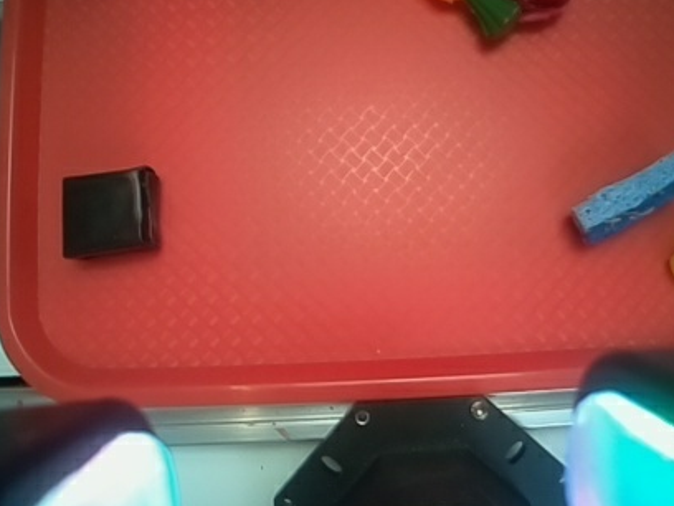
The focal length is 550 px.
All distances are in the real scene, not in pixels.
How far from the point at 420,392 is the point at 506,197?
11.0 cm

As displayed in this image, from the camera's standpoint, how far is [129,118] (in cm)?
30.0

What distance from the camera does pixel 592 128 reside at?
279mm

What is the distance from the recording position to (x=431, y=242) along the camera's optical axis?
0.282m

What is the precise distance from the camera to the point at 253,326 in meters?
0.286

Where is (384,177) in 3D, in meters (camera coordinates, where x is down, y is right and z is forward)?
(-0.039, 0.024, 0.286)

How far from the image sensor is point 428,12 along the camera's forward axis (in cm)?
29.0

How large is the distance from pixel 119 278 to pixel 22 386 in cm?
8.2

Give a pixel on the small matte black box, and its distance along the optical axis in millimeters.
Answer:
[109,212], 281 millimeters

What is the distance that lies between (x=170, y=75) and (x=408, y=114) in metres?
0.132

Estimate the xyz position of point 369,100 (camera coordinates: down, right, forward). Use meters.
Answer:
(-0.082, 0.017, 0.290)

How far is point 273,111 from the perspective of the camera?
0.963ft

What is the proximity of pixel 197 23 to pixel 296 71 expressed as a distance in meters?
0.063

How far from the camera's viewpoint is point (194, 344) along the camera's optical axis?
28.8 cm

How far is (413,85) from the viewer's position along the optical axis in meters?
0.288
